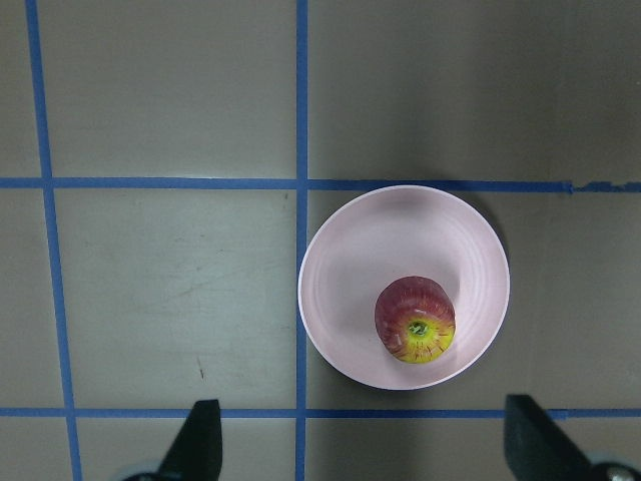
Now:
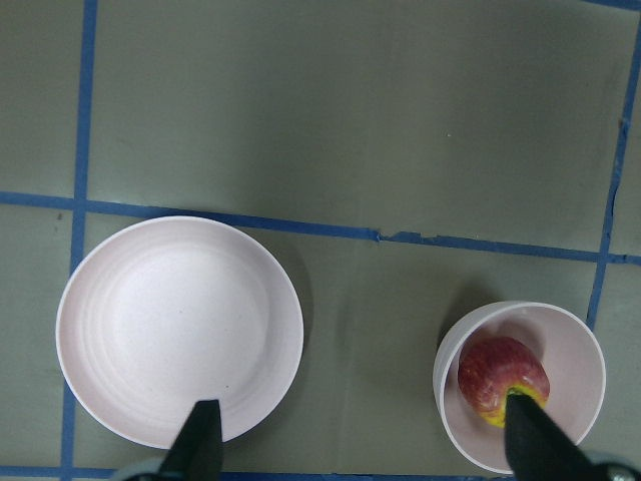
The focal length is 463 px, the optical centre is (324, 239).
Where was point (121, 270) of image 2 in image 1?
[342, 236]
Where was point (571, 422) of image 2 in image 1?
out of view
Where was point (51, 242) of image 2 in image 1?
[280, 217]
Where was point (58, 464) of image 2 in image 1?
[294, 406]
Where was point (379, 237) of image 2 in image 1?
[571, 189]
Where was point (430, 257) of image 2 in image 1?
[621, 203]
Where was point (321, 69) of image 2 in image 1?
[511, 34]
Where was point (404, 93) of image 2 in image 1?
[592, 47]
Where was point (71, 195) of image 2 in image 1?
[294, 177]
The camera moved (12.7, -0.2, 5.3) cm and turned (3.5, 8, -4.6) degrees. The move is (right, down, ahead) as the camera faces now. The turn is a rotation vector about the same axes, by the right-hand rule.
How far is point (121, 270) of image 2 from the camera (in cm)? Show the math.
In image 1: (342, 236)
Lens distortion: small
Corrected for the turn = (342, 236) rotated by (-3.5, -8, 4.6) degrees = (276, 263)
Shift in x = 276 - 121 = 155 px
Pixels from centre = 276 - 324 = -48 px
Depth = (focal length * move right - pixels from centre * move ahead) / shift = (463 * 12.7 - (-48) * 5.3) / 155 = (5880.1 - (-254.4)) / 155 = 6134.5 / 155 = 39.6 cm
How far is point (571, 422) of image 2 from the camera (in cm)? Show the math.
In image 1: out of view, so can't triangulate
Depth by eye: about 42.2 cm
